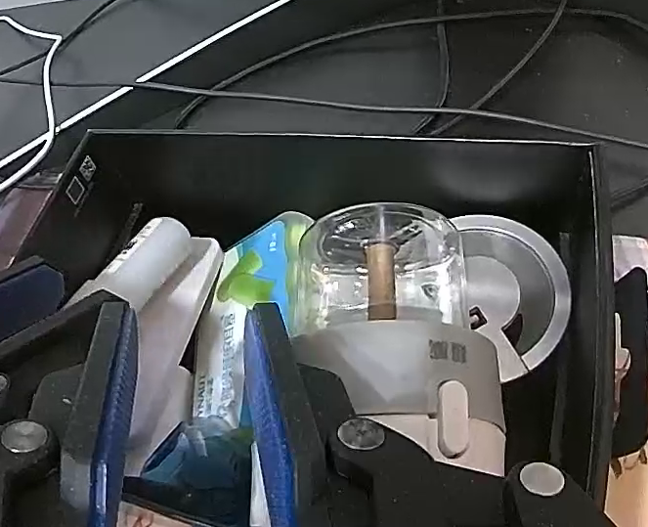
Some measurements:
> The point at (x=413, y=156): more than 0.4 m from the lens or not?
No
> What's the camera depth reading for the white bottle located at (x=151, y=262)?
Around 0.20 m
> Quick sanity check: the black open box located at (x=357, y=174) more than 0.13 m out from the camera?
Yes
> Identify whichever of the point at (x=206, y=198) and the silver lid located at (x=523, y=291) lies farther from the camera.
The point at (x=206, y=198)
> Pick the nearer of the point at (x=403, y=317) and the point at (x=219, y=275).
The point at (x=403, y=317)
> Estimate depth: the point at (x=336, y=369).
Around 0.12 m
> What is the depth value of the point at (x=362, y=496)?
Around 0.08 m
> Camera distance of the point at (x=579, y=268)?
Around 0.17 m
